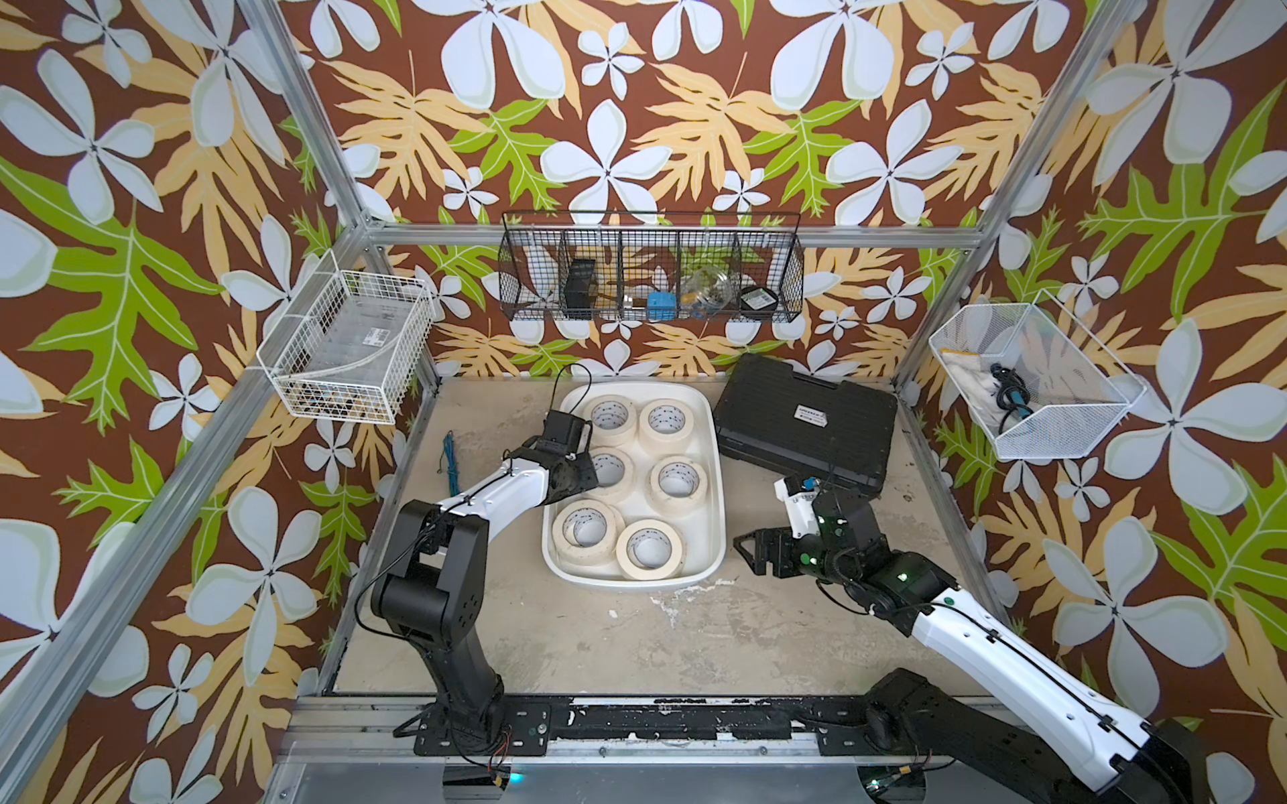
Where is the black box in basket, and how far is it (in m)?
(580, 276), 1.018 m
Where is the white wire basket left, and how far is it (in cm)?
(344, 340), 80.5 cm
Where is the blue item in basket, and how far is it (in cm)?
(662, 305), 96.9 cm
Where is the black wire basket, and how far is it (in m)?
(572, 275), 1.015 m
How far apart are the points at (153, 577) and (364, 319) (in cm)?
46.9
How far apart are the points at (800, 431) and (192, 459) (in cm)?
99.1
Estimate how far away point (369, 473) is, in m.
1.009
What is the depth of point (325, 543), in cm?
85.6
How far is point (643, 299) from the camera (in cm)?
100.1
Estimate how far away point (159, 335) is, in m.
0.557
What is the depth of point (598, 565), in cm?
90.5
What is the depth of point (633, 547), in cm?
90.6
